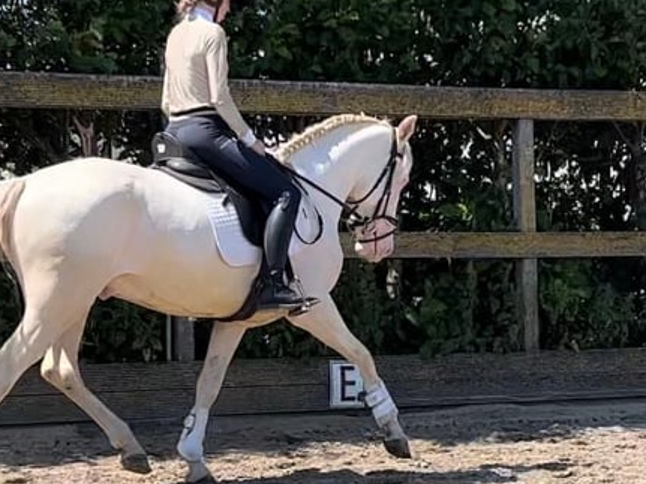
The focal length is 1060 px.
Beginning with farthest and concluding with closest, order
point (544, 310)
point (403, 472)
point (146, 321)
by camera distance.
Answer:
point (544, 310)
point (146, 321)
point (403, 472)

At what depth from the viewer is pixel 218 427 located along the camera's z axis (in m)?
6.38

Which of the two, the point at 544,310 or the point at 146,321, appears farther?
the point at 544,310

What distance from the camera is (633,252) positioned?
7.64 m

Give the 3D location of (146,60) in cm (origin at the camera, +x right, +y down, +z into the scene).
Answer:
(-115, -118, 681)

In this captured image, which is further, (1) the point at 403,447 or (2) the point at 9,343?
(1) the point at 403,447

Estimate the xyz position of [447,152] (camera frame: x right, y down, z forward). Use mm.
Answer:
(889, -647, 7683)

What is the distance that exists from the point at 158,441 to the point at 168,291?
5.05ft

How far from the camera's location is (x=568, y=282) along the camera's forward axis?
767cm

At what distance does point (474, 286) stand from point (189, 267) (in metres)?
3.00

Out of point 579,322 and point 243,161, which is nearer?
point 243,161

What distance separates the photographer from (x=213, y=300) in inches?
196

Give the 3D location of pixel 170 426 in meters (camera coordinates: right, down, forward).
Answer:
(-0.93, 1.12, 6.37)

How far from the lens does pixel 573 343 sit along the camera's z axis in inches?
308

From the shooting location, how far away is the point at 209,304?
5.00 meters

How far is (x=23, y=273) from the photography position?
14.9ft

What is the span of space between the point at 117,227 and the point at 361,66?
3249 mm

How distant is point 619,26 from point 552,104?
91 centimetres

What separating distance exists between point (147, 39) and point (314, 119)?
1.24 metres

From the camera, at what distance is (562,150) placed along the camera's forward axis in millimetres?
8169

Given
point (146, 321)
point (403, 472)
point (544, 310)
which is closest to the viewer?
point (403, 472)

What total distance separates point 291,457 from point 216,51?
2267 millimetres

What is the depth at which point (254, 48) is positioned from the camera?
277 inches
